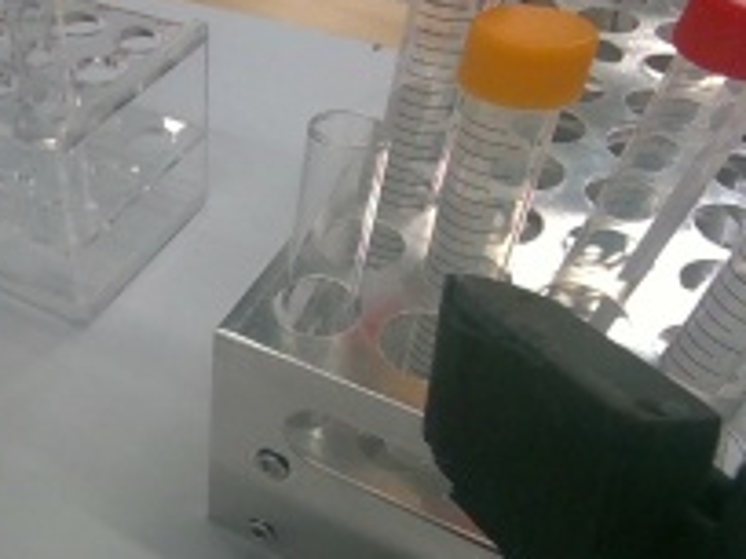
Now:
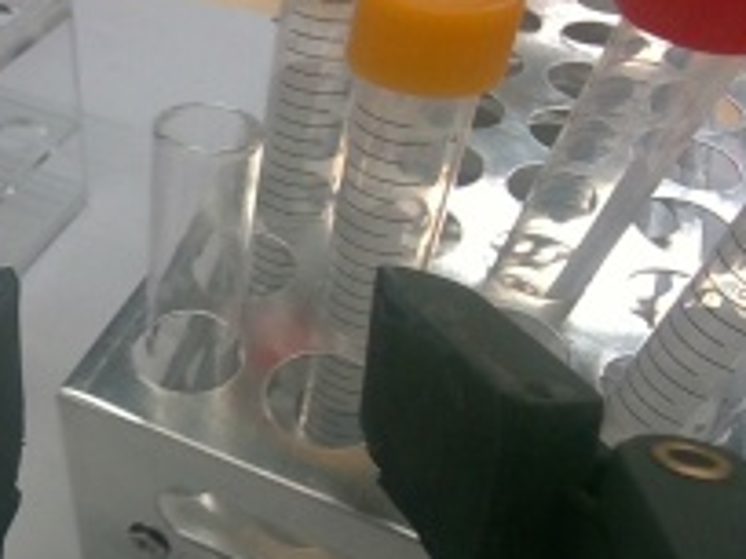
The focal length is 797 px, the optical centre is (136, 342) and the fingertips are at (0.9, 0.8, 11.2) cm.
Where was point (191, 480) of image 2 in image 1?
[317, 405]
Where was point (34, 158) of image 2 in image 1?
[167, 162]
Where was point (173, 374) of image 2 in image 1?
[304, 322]
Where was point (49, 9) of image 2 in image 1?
[190, 35]
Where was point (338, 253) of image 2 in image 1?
[441, 233]
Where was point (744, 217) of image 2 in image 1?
out of view
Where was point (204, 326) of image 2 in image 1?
[329, 287]
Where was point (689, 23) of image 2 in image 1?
[732, 60]
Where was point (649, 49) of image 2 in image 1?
[709, 77]
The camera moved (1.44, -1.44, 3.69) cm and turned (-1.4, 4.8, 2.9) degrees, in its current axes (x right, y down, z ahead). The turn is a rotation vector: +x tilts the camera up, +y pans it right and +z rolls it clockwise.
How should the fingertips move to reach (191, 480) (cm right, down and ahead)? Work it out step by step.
Same point in image 1: (317, 405)
Lens distortion: small
Without the rotation = (317, 405) rotated by (1.4, -4.8, -2.9) degrees = (250, 377)
Parallax in y = 377 - 480 = -103 px
Pixels from centre = 377 - 342 = 35 px
Depth = (focal length · move down - pixels from centre · move ahead) / parallax = (797 · (-1.44) - 35 · 3.69) / (-103) = (-1147.68 - 129.15) / (-103) = -1276.83 / (-103) = 12.4 cm
Right of the camera = (x - centre x) · depth / focal length = (191 - 136) · 12.4 / 797 = 0.9 cm
Down from the camera = (y - centre y) · depth / focal length = (480 - 342) · 12.4 / 797 = 2.1 cm
Offset = (right, down, depth) - fingertips = (0.9, 2.1, 12.4) - (0.9, 0.8, 11.2) = (0.0, 1.3, 1.2) cm
If I closed now, would that point be between the fingertips? maybe
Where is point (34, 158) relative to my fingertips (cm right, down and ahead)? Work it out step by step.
Same point in image 1: (167, 162)
Lens distortion: small
Without the rotation = (167, 162) rotated by (1.4, -4.8, -2.9) degrees = (90, 142)
Parallax in x = 90 - 34 = 56 px
Pixels from centre = 90 - 136 = -46 px
Depth = (focal length · move right - pixels from centre · move ahead) / parallax = (797 · 1.44 - (-46) · 3.69) / 56 = (1147.68 - (-169.74)) / 56 = 1317.42 / 56 = 23.5 cm
Right of the camera = (x - centre x) · depth / focal length = (34 - 136) · 23.5 / 797 = -3.0 cm
Down from the camera = (y - centre y) · depth / focal length = (158 - 342) · 23.5 / 797 = -5.4 cm
Offset = (right, down, depth) - fingertips = (-3.0, -5.4, 23.5) - (0.9, 0.8, 11.2) = (-3.9, -6.2, 12.3) cm
If I closed now, would that point be between the fingertips? no
